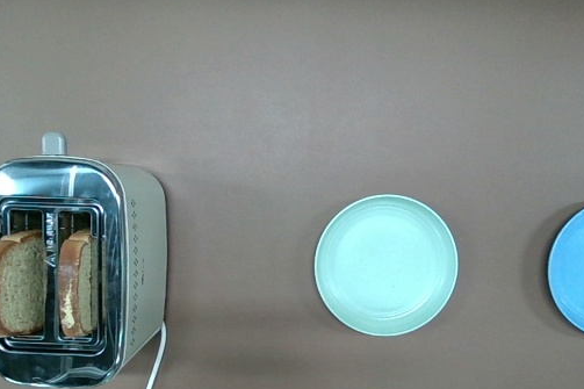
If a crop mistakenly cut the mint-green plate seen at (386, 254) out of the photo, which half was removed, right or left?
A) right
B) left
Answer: A)
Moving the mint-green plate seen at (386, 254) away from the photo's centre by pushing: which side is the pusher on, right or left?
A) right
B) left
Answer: B)
